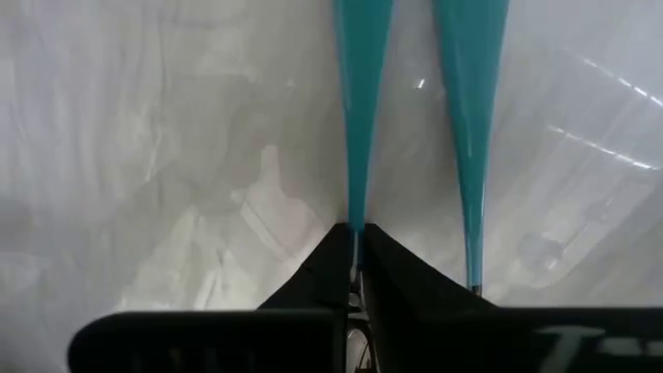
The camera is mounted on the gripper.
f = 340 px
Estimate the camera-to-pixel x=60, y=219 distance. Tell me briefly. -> Looks like 11.0 cm.
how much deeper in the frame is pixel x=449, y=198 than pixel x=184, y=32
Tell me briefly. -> Roughly 2.1 cm.
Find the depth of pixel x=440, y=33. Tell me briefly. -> It's about 8.6 cm away.
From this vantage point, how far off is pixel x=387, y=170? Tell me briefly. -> About 10.1 cm from the camera.
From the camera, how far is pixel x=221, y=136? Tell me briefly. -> Somewhere near 9.6 cm.
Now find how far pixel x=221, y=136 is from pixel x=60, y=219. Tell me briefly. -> They're about 6.4 cm apart.
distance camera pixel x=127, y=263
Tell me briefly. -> The camera is 11.6 cm from pixel x=127, y=263.
